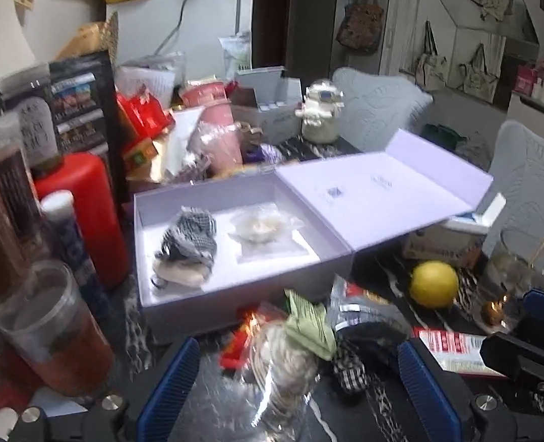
depth check: the spot at (501, 70) vs the spot at (265, 124), which is farther
Answer:
the spot at (501, 70)
Give me the depth of the spot at (458, 184).
Answer:
41.6 centimeters
Range to the spot at (366, 287)?
Answer:
36.0 centimeters
Give me the depth of the spot at (196, 318).
Answer:
28.3 centimeters
The spot at (97, 334) from the spot at (458, 184), distance?
Answer:
50.7 centimeters
Guess how far the spot at (97, 334) is from the lens.
Answer:
22.9 centimeters
Is the spot at (501, 86) more distant from the camera than 400 centimeters? Write 1 for yes and 0 for no.
Answer:
0
what's the real distance the spot at (265, 124) to the spot at (501, 86)
Answer:
257.3 centimeters
